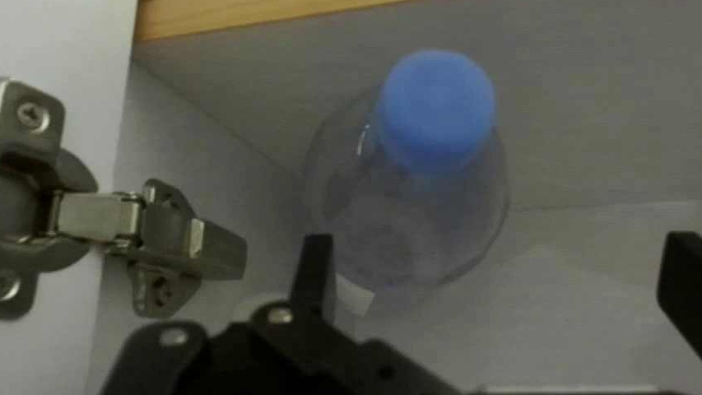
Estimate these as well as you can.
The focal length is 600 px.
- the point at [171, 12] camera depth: 21 cm.
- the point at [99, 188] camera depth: 19 cm.
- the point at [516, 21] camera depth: 19 cm.
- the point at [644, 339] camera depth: 39 cm.
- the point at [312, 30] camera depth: 20 cm.
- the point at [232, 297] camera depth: 28 cm.
